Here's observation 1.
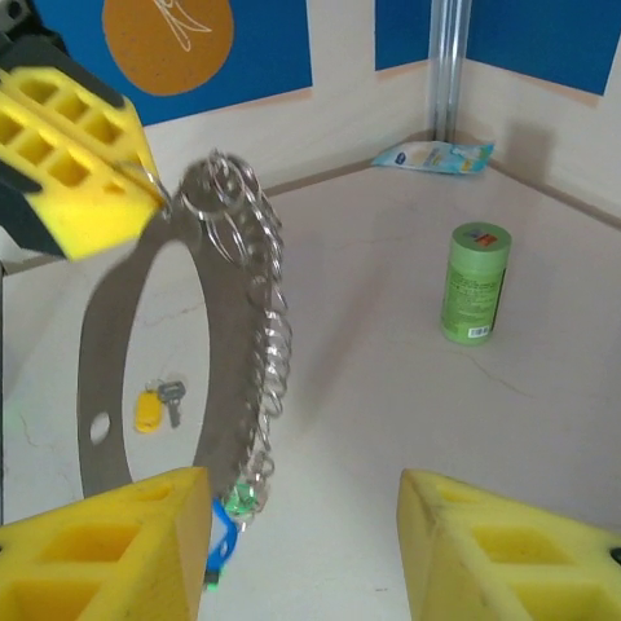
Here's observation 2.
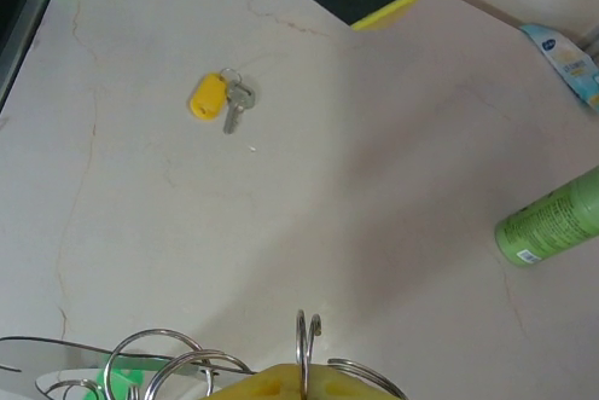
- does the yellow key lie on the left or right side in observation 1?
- left
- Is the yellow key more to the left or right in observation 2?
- left
